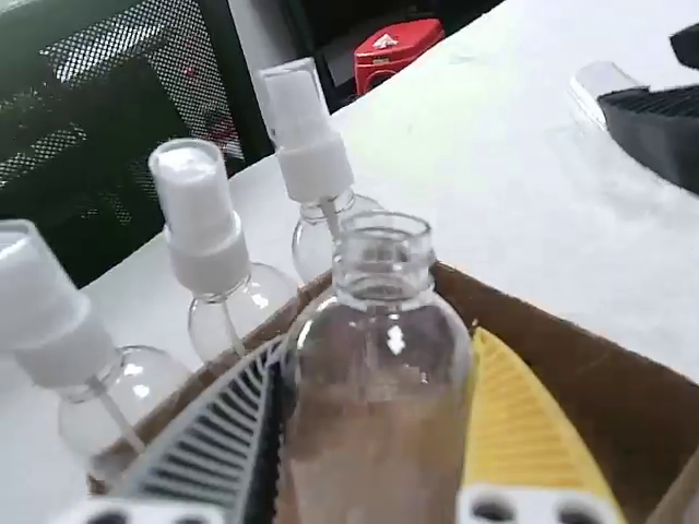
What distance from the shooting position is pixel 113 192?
0.531 meters

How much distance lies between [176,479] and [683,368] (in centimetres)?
20.7

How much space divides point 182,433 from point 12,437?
1.014 ft

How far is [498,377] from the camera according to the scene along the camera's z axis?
0.108 meters

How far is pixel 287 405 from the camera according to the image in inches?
4.35

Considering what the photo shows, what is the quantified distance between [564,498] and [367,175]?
1.224 ft

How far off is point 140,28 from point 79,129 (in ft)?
0.365

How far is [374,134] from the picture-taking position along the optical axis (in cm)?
49.0

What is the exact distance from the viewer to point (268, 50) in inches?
90.67

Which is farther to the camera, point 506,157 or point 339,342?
point 506,157

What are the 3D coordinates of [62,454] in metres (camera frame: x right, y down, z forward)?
(-0.170, 0.115, 0.292)

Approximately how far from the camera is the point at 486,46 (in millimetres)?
576

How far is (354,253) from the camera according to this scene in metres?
0.108

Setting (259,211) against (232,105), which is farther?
(232,105)

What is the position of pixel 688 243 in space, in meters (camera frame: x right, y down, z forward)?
(0.174, -0.008, 0.253)

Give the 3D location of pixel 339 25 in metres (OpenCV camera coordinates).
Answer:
(-0.048, -1.016, 2.142)

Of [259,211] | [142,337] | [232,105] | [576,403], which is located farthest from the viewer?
[232,105]

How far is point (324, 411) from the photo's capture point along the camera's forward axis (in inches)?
4.15

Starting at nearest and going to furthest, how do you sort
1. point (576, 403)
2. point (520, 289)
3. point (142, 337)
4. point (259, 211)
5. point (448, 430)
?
point (448, 430)
point (576, 403)
point (520, 289)
point (142, 337)
point (259, 211)

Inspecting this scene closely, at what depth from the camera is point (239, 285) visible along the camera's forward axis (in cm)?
16.3

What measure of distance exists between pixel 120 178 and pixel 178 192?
1.449ft

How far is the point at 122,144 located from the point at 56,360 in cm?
43.0

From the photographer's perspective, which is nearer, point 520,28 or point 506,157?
point 506,157
